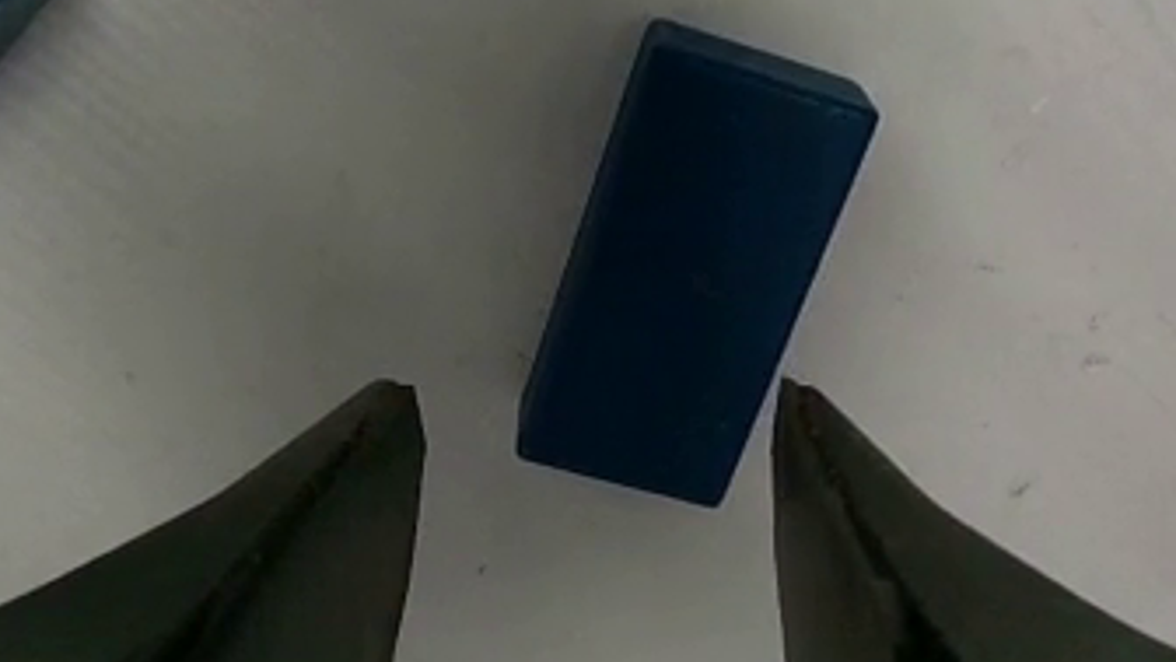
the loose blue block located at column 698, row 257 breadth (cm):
3
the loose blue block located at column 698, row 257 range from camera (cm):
17
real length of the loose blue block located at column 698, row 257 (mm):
61
